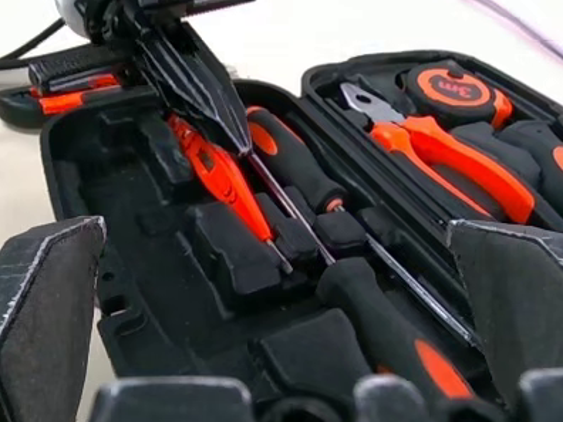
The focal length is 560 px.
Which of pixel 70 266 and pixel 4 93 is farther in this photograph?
pixel 4 93

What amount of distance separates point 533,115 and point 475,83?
41mm

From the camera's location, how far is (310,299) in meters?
0.231

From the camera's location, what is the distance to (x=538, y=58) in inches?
18.28

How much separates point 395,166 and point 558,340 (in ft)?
0.682

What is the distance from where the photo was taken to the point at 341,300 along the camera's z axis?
0.697 ft

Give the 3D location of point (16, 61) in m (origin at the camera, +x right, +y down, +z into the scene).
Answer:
(-0.172, -0.097, 0.354)

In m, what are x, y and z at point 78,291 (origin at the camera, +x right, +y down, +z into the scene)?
(-0.031, 0.013, 0.085)

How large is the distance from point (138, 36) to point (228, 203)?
8.5 centimetres

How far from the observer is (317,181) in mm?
265

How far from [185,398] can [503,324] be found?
0.055 metres

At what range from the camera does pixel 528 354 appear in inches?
3.07

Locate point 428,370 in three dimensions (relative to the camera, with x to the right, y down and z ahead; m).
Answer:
(0.048, 0.052, 0.188)

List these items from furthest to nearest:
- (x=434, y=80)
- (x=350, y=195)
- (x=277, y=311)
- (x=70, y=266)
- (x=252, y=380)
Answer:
(x=434, y=80) > (x=350, y=195) > (x=277, y=311) > (x=252, y=380) > (x=70, y=266)

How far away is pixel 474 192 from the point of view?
11.09 inches

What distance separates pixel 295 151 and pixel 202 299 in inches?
3.71

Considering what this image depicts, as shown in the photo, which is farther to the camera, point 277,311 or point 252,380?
point 277,311

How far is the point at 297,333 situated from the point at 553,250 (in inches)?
5.09

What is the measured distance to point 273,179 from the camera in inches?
10.44

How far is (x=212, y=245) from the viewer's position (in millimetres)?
225

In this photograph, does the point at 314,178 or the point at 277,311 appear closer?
the point at 277,311

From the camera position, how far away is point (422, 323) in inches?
8.58

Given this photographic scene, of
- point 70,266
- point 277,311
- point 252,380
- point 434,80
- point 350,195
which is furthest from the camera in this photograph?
point 434,80
